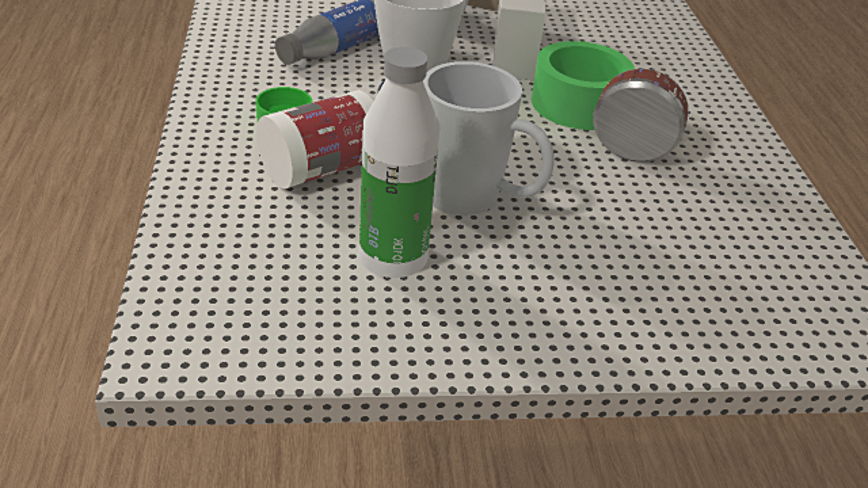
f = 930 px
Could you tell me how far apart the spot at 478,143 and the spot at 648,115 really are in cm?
19.6 cm

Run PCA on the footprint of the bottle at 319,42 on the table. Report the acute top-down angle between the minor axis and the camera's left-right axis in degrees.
38 deg

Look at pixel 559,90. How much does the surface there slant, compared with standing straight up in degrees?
0 deg

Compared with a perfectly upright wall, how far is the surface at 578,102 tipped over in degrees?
0 deg

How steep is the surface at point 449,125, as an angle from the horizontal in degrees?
89 deg

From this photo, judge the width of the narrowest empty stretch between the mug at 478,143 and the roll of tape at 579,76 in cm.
12.5 cm

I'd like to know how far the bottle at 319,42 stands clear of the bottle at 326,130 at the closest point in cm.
13.2 cm

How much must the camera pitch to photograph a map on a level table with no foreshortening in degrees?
51 deg

